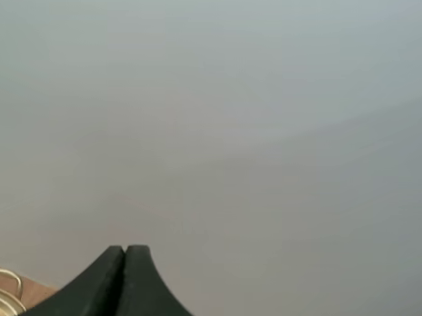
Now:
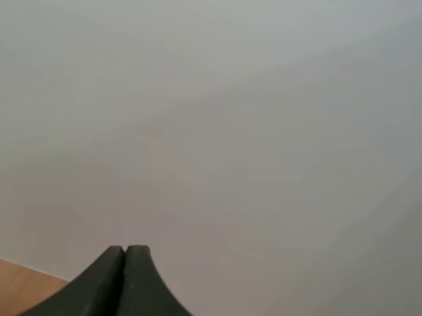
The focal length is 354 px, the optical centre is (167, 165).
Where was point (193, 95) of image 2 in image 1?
[234, 146]
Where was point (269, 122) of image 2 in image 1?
[314, 175]
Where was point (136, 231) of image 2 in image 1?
[176, 269]
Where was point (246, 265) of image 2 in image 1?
[284, 309]
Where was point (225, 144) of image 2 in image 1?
[266, 195]
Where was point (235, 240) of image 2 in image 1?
[273, 285]
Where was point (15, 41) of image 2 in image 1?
[61, 91]
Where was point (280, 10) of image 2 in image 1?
[330, 61]
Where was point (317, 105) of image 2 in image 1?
[368, 160]
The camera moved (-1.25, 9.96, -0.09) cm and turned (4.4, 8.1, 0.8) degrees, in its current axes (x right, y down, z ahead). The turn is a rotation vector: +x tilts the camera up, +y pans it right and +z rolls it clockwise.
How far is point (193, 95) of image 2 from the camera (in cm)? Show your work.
Same point in image 1: (234, 146)
Lens distortion: small
Corrected for the turn = (234, 146) rotated by (-4.4, -8.1, -0.8) degrees = (183, 173)
Disparity in y = 173 - 95 = 78 px
Pixels from centre = 173 - 165 = 8 px
Depth = (focal length * move down - pixels from centre * move ahead) / disparity = (354 * 9.96 - 8 * (-0.09)) / 78 = (3525.84 - (-0.72)) / 78 = 3526.56 / 78 = 45.2 cm
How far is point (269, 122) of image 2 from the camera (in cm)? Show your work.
Same point in image 1: (314, 175)
Lens distortion: small
Corrected for the turn = (314, 175) rotated by (-4.4, -8.1, -0.8) degrees = (259, 200)
Disparity in y = 200 - 122 = 78 px
Pixels from centre = 200 - 165 = 35 px
Depth = (focal length * move down - pixels from centre * move ahead) / disparity = (354 * 9.96 - 35 * (-0.09)) / 78 = (3525.84 - (-3.15)) / 78 = 3528.99 / 78 = 45.2 cm
